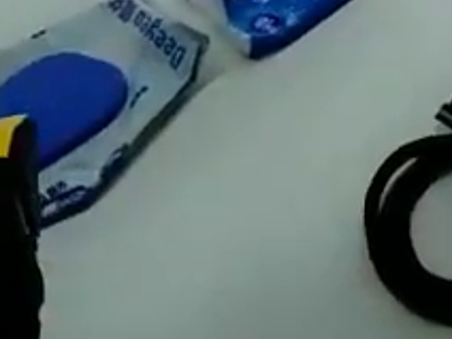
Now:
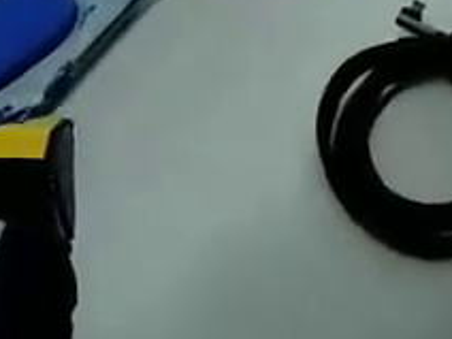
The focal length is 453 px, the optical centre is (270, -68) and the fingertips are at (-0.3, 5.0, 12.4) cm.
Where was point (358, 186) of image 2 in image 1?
[399, 267]
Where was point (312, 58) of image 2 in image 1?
[358, 148]
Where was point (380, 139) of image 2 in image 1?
[419, 223]
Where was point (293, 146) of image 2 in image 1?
[340, 230]
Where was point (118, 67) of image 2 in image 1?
[170, 151]
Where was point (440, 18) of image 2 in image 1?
out of view
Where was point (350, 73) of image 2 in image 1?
[395, 162]
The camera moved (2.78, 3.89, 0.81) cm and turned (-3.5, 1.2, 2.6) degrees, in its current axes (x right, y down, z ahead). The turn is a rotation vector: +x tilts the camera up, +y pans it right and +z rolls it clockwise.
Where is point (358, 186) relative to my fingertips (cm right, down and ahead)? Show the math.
Same point in image 1: (399, 267)
Lens distortion: too large to triangulate
Depth by eye ≈ 16.8 cm
Right of the camera ≈ 3.7 cm
Down from the camera ≈ 10.8 cm
Offset = (right, down, depth) - fingertips = (3.7, 10.8, 16.8) - (-0.3, 5.0, 12.4) = (4.0, 5.8, 4.4) cm
If I closed now, would that point be between the fingertips? no
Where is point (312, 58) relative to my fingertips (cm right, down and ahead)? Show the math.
Same point in image 1: (358, 148)
Lens distortion: too large to triangulate
Depth by eye ≈ 23.2 cm
Right of the camera ≈ 2.2 cm
Down from the camera ≈ 6.6 cm
Offset = (right, down, depth) - fingertips = (2.2, 6.6, 23.2) - (-0.3, 5.0, 12.4) = (2.5, 1.6, 10.8) cm
If I closed now, would that point be between the fingertips? no
